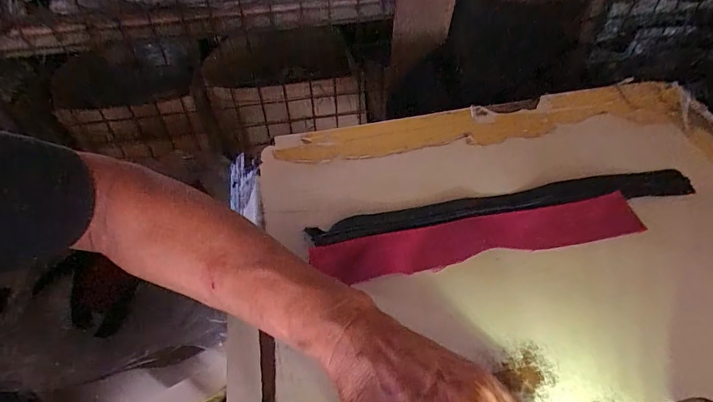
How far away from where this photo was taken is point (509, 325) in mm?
290

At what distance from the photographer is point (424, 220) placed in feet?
1.146

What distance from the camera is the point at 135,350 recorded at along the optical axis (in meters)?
0.661

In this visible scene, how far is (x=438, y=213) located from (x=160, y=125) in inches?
31.53

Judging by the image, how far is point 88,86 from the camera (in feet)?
2.854

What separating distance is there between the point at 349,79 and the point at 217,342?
0.621 meters

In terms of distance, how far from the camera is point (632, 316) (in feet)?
0.971

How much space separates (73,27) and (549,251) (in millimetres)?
946

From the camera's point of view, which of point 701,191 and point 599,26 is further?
point 599,26

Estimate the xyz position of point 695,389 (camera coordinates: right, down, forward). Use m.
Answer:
(0.215, 0.119, 0.263)

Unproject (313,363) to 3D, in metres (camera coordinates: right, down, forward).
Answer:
(-0.029, 0.109, 0.276)

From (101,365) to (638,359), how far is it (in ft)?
2.385

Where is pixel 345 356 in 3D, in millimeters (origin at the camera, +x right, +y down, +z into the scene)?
(-6, 88, 235)

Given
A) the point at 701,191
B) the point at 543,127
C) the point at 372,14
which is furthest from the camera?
the point at 372,14

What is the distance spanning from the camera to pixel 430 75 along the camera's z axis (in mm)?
1039

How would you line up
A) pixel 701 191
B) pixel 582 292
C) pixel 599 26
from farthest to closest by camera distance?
pixel 599 26 → pixel 701 191 → pixel 582 292

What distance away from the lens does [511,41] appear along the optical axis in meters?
1.011

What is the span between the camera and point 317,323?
0.247 meters

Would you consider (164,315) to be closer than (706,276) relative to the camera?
No

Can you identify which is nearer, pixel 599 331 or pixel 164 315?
pixel 599 331

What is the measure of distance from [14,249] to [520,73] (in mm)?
1164

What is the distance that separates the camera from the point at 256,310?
26.4cm

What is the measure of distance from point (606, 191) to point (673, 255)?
70 millimetres
